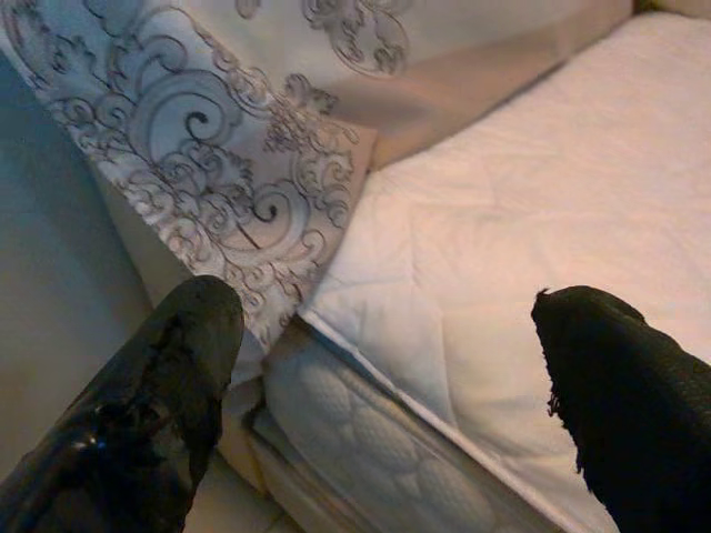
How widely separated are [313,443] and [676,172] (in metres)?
0.462

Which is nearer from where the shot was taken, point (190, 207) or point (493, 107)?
point (190, 207)

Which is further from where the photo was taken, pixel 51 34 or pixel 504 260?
pixel 504 260

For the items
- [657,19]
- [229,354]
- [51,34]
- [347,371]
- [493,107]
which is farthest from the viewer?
[657,19]

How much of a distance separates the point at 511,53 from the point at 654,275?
0.286m

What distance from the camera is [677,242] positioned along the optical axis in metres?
0.382

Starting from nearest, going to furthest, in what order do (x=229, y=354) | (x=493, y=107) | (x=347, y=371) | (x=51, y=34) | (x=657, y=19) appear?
(x=229, y=354) < (x=51, y=34) < (x=347, y=371) < (x=493, y=107) < (x=657, y=19)

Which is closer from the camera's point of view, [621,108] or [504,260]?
[504,260]

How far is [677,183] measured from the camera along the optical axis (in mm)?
445

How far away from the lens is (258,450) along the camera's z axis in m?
0.566

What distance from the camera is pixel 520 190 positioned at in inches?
17.04

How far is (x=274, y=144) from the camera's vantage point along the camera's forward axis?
31.2cm

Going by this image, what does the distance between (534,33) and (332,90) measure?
292 millimetres

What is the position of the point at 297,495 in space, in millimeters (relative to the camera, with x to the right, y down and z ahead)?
(-76, 292, 558)

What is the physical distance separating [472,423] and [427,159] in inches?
10.18

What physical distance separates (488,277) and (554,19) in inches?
14.09

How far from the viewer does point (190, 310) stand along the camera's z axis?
8.2cm

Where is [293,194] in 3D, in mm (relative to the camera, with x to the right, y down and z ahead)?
(-47, -50, 327)

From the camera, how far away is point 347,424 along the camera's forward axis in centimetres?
38.6

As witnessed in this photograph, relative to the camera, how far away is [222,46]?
29.0cm

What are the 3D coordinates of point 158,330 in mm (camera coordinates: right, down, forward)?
(-33, 11, 74)

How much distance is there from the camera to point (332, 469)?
1.470 ft

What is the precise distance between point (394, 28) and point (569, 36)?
11.28 inches
